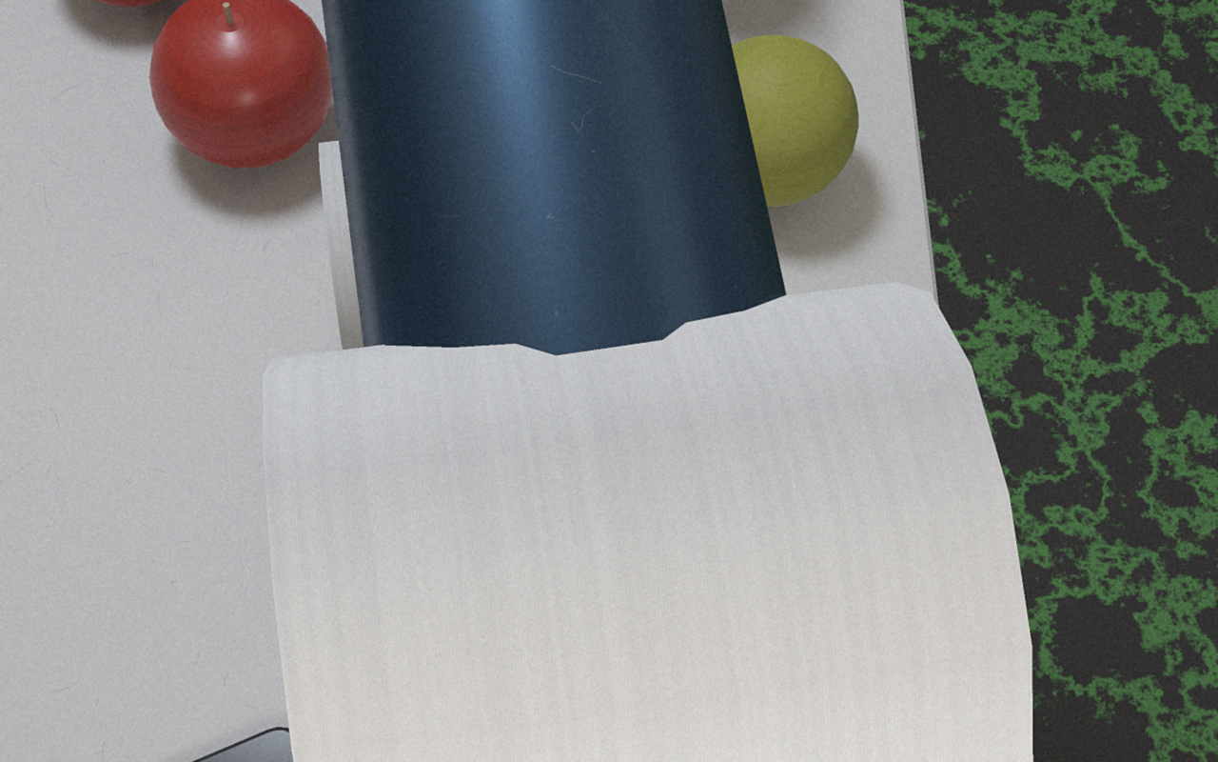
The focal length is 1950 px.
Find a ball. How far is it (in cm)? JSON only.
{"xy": [795, 114], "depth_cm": 76.6}
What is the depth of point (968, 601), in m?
0.252
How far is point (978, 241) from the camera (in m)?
1.891
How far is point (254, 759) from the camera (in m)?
0.687
